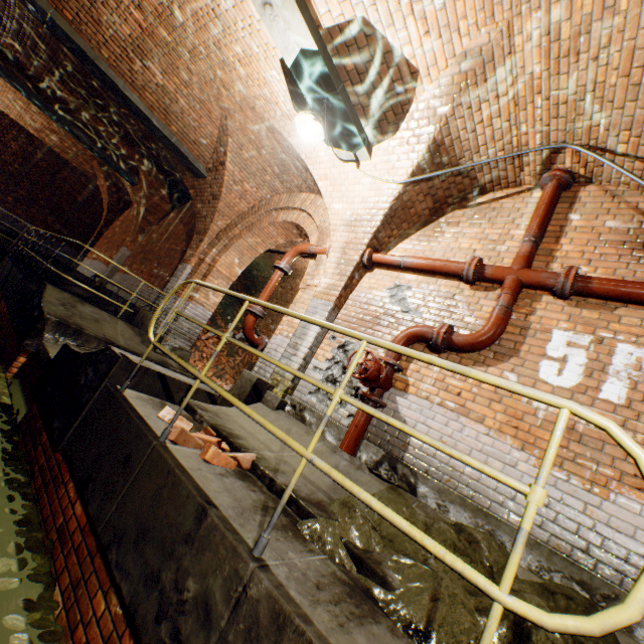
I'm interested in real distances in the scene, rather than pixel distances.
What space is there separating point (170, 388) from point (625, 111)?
5.55 metres

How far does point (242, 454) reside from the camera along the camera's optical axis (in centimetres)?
290

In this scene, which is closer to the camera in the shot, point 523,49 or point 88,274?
point 523,49

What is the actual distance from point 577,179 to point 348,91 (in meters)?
3.11

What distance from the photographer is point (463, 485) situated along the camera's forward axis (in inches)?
128

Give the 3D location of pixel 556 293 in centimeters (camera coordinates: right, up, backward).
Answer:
(255, 31, -350)

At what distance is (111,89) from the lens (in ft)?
21.8

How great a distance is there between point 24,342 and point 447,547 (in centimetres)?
658

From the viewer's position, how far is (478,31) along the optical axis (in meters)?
3.22

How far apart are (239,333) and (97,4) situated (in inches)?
370

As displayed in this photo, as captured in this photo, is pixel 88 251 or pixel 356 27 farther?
pixel 88 251

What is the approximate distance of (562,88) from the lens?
10.9ft

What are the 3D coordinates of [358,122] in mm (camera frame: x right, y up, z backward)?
(509, 2767, -4461)

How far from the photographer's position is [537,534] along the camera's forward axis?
9.18ft

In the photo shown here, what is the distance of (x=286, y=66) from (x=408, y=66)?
169 cm

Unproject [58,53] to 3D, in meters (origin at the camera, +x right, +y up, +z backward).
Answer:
(-5.96, 6.08, -7.30)

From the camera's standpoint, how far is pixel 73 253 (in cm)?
1441

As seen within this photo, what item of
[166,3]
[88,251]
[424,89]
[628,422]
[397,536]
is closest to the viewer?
[397,536]

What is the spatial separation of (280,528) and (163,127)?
27.0 ft

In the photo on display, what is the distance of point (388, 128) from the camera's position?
4.44m

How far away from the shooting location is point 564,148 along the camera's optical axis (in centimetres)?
382

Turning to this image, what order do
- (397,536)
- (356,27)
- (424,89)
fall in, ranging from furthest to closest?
1. (424,89)
2. (356,27)
3. (397,536)

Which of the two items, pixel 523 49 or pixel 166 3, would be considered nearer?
pixel 523 49
